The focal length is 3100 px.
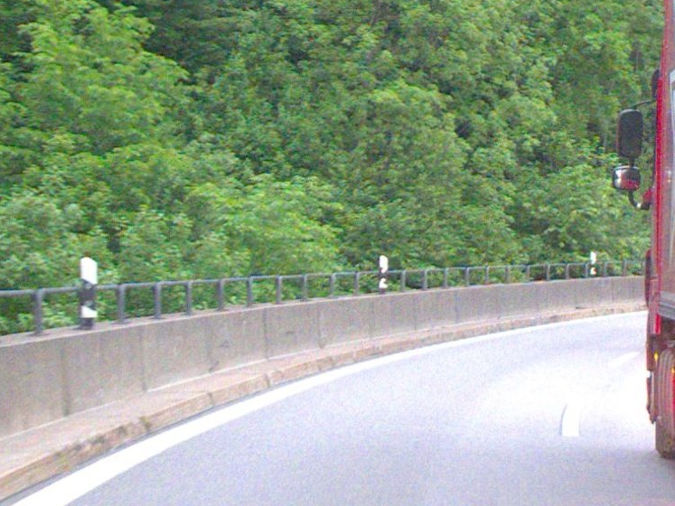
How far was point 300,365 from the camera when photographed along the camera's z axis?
127ft

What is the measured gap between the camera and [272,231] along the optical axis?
258 ft

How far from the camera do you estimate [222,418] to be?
29.3m

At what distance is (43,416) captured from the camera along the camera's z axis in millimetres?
24160

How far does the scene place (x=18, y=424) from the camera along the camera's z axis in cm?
2297

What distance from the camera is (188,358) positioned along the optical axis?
3296cm

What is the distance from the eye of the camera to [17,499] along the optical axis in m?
18.5

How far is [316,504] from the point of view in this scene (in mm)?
19284
